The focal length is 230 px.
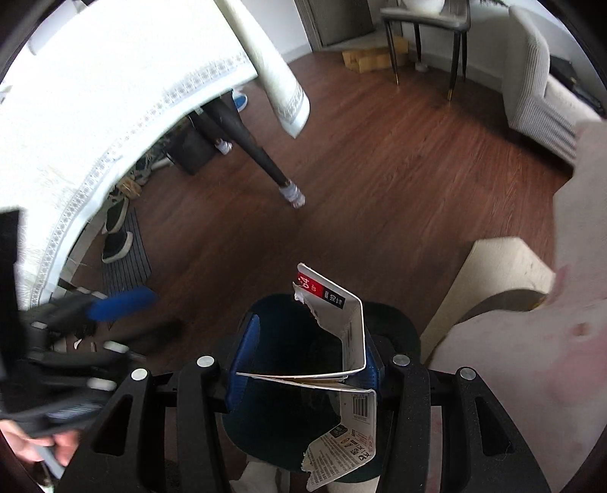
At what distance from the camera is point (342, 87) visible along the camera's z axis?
0.992 meters

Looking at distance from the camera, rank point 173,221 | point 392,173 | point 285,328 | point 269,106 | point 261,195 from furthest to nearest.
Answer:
point 269,106
point 173,221
point 261,195
point 392,173
point 285,328

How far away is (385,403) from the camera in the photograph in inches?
2.58

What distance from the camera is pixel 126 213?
1060mm

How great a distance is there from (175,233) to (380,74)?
1.366 meters

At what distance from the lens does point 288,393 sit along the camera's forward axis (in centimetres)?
44.1

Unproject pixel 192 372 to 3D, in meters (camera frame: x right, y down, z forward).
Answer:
(-0.039, 0.042, 0.069)

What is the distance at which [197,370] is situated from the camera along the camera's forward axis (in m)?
0.070

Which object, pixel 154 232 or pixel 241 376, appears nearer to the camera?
pixel 241 376

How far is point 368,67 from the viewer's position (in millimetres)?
1012

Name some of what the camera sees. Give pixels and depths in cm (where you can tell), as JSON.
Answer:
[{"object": "mat", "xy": [137, 254], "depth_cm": 85.7}, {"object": "torn white card package", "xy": [355, 335], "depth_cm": 9.1}, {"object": "dark leg", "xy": [258, 151], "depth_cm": 51.5}, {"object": "white cloth", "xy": [95, 113]}, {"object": "cream stool", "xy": [504, 273]}]

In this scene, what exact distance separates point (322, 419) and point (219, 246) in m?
0.591

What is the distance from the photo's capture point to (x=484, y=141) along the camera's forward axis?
0.621 meters

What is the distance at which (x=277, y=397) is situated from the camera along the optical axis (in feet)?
1.266

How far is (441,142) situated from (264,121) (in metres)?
0.815

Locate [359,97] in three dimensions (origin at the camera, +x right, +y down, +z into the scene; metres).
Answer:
(0.271, -0.762, 0.911)

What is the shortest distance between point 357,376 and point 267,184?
77.9cm
